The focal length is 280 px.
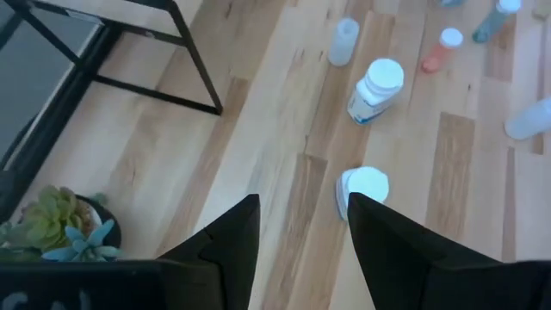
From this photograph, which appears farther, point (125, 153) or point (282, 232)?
point (125, 153)

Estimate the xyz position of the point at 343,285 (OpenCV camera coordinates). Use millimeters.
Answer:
(75, 145, 316)

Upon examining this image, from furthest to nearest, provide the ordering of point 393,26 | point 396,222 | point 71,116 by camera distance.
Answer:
point 393,26 > point 71,116 > point 396,222

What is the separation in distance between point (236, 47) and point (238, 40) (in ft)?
0.046

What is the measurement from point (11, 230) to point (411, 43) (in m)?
0.543

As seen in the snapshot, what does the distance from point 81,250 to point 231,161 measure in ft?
0.597

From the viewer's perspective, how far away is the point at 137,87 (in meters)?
0.400

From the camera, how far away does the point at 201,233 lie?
0.235ft

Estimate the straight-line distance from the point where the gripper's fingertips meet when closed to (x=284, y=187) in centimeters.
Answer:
24.4

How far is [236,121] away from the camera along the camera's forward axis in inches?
15.02

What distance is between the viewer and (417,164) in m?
0.358

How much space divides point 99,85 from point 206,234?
16.90 inches

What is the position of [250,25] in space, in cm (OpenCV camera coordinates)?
(-4.2, -20.6, 43.2)

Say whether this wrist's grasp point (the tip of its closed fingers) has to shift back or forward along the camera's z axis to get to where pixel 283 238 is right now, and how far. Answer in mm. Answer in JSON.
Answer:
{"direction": "forward", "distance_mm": 224}

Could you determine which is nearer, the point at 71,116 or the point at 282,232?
the point at 282,232

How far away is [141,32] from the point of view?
25.7cm

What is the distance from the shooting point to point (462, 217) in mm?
336

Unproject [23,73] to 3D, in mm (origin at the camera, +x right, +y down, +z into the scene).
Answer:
(-387, -128, 420)

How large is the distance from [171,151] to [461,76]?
0.422 meters

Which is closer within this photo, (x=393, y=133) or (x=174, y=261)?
(x=174, y=261)

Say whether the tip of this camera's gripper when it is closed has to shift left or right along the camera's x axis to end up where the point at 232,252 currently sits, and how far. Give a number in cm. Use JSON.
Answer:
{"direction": "left", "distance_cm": 2.1}

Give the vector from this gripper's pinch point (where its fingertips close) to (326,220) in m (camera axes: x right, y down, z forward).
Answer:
(0.049, 0.056, 0.229)

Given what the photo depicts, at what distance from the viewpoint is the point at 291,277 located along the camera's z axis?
0.320m

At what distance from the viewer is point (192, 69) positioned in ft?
1.341

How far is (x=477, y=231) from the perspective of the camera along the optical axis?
33.1 cm

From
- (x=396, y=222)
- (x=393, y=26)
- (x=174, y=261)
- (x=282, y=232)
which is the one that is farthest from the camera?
(x=393, y=26)

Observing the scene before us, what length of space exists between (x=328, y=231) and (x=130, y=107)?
31.8cm
